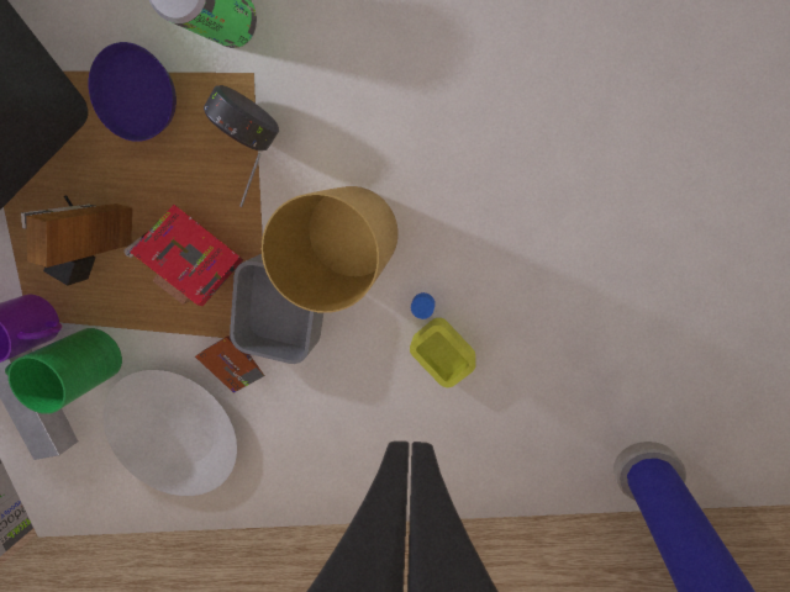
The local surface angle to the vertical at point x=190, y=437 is 90 deg.
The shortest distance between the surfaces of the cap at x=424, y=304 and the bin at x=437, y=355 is 1 cm.
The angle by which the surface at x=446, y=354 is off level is 0 deg.
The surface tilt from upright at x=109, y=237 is 0 deg.
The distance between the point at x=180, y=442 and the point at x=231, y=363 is 19 cm.
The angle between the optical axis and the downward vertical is 19 deg.
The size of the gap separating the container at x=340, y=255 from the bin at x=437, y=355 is 10 cm.
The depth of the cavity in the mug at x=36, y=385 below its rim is 11 cm.
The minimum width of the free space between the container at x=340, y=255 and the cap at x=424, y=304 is 6 cm.
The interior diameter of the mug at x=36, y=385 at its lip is 8 cm.
